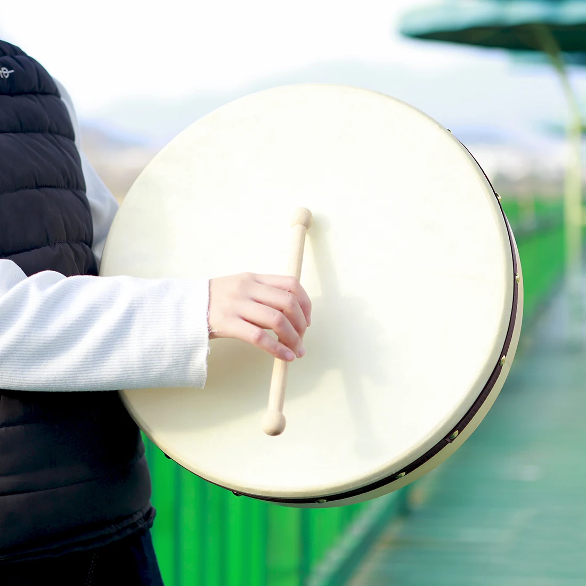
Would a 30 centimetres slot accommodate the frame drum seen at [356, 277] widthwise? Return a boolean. false
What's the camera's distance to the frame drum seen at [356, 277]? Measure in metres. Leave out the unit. 1.332
